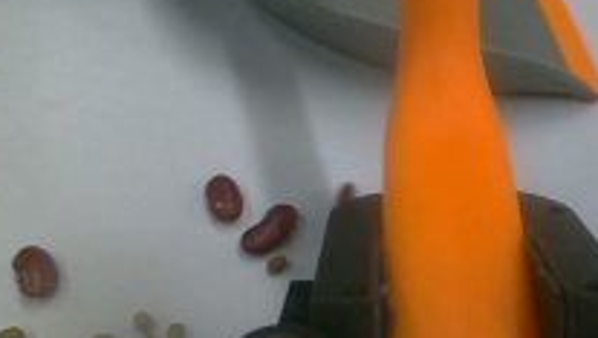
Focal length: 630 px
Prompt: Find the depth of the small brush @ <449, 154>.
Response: 0.078 m from the camera.

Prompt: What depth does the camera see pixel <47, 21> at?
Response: About 0.214 m from the camera.

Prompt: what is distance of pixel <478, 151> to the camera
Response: About 0.078 m.

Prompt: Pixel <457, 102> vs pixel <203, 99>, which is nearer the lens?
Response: Pixel <457, 102> is nearer.

